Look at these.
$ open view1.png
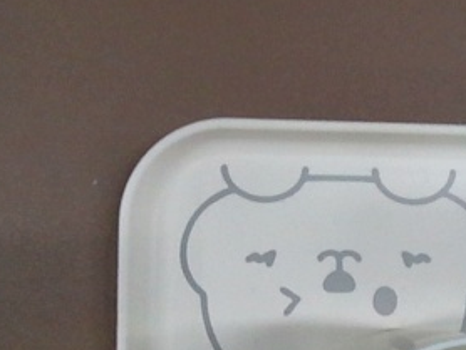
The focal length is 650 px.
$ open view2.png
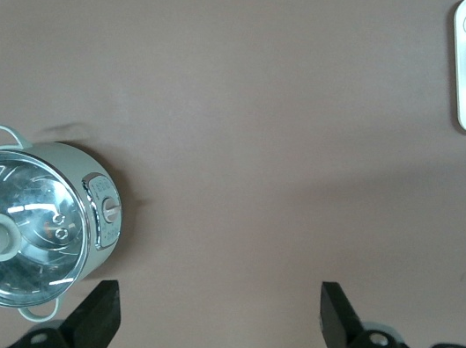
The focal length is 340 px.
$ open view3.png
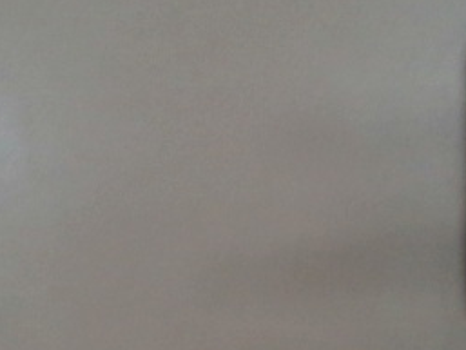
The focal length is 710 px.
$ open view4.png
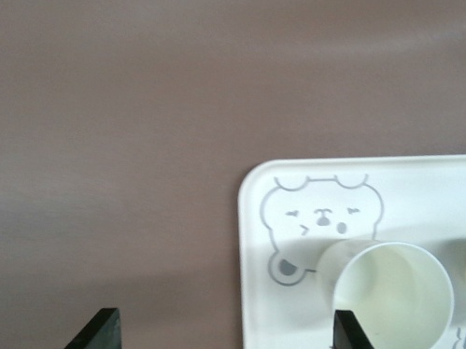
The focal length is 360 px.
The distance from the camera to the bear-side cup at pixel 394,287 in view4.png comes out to 286 millimeters.
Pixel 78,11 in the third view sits 467 millimeters from the camera.
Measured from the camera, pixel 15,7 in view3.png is 464 millimeters away.
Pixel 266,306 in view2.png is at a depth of 634 millimeters.
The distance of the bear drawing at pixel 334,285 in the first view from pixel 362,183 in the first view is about 35 millimeters.
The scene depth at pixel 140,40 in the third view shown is 470 millimeters.
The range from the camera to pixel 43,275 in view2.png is 560 millimeters.
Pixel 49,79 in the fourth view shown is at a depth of 301 millimeters.
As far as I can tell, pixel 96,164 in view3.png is 473 millimeters from the camera.
